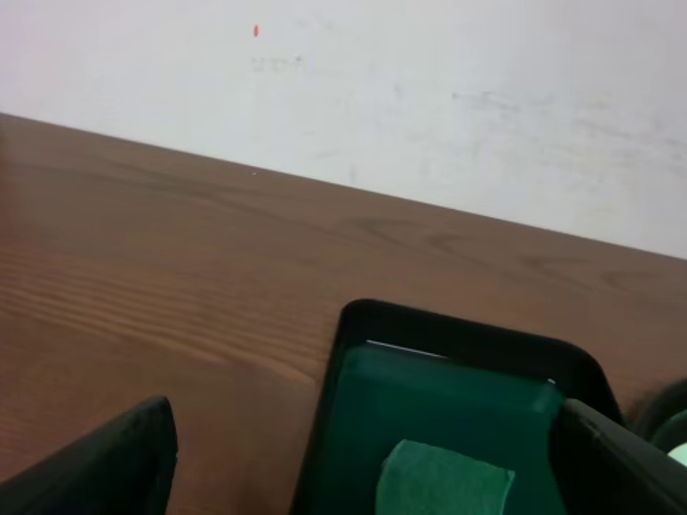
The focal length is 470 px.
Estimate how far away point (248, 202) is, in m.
0.53
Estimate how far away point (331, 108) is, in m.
0.56
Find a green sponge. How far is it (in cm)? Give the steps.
Location: (435, 481)
Opposite edges: (381, 477), (513, 477)
Size in the image = 513 − 381 = 132 px
Real size ≈ 7.0 cm
Distance = focal length × real size / size in the image = 470 × 7.0 / 132 = 24.9 cm
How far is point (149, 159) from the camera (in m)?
0.58
